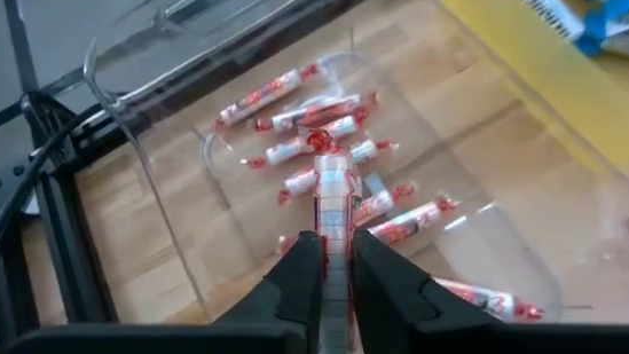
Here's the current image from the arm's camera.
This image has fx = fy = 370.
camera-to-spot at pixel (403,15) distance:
29.1cm
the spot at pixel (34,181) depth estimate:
26.7cm
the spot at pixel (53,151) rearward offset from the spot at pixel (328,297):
17.1cm
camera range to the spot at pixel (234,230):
25.0cm
